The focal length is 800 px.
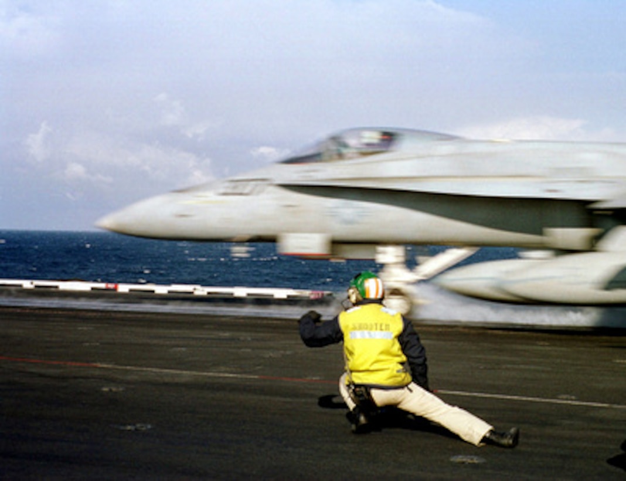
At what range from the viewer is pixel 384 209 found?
56.5ft

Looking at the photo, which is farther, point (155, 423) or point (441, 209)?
point (441, 209)

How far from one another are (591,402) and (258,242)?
9986mm

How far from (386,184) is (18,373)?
8.70 m

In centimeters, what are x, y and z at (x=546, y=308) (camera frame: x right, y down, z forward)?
(742, 215, 2538)

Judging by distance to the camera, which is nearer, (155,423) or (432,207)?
(155,423)

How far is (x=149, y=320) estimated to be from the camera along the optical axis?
63.7 ft

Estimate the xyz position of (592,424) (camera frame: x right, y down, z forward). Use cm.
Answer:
(270, 178, 771)

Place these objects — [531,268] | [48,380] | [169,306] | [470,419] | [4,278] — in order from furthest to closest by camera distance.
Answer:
[4,278] → [169,306] → [531,268] → [48,380] → [470,419]

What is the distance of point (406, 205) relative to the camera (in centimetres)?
1717

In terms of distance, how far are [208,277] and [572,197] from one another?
63.9 metres

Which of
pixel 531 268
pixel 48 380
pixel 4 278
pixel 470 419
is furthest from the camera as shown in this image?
pixel 4 278

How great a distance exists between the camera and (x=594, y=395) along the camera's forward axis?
9.45 m

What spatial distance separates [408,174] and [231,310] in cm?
896

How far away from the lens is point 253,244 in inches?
744

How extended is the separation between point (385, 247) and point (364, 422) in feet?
36.8

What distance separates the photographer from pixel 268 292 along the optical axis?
30.7 metres

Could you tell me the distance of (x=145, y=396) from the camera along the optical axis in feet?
29.2

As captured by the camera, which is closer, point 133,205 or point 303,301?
point 133,205

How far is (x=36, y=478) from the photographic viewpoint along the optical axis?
557cm

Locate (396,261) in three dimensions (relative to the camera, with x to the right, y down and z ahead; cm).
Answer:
(190, 49, 1812)

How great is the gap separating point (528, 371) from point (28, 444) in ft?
23.9

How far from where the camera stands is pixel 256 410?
324 inches
